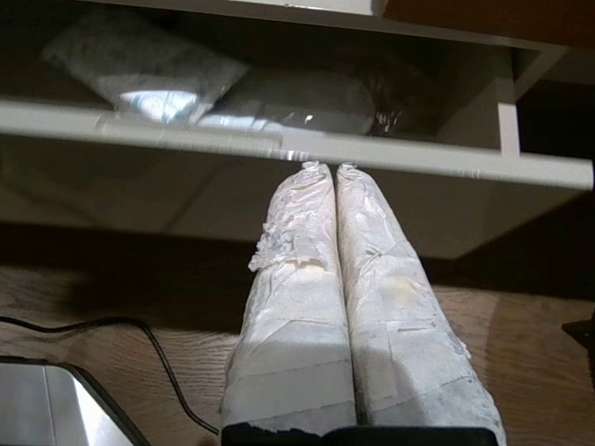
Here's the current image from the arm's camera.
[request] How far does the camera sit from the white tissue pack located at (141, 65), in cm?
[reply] Estimated at 47.2 centimeters.
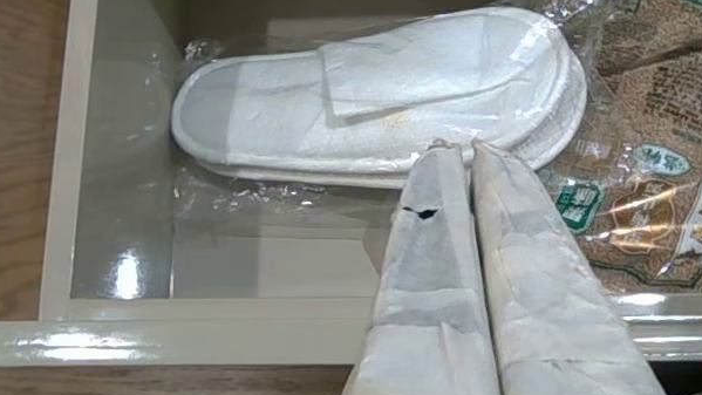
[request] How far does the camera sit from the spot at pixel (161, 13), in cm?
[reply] Estimated at 52.6 centimeters.
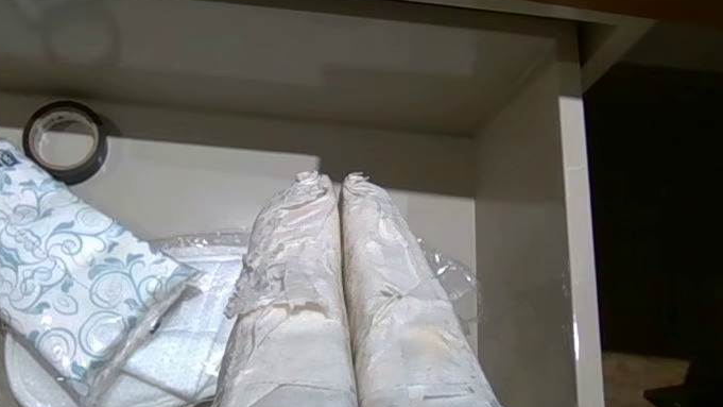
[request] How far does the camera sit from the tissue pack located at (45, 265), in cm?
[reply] Estimated at 41.9 centimeters.
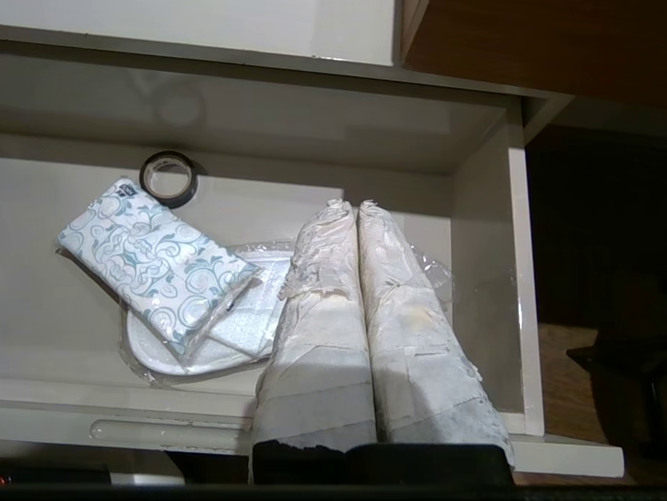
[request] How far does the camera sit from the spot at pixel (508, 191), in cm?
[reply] Estimated at 40.6 centimeters.
